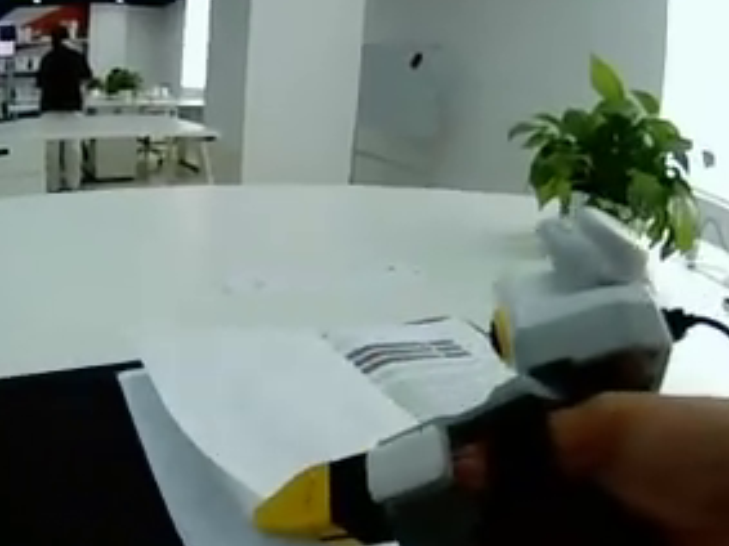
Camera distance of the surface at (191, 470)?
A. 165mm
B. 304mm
B
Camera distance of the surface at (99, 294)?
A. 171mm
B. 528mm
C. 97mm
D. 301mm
B
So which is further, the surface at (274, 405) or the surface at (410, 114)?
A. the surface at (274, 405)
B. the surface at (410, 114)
B
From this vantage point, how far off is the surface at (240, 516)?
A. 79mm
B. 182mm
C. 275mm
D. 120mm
C
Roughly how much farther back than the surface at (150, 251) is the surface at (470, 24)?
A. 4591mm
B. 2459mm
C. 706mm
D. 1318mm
B
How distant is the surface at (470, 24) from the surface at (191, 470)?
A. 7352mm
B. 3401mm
B
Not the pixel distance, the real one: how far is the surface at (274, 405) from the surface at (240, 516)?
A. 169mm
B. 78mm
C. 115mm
C
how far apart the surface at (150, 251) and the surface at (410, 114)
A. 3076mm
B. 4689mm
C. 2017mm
A
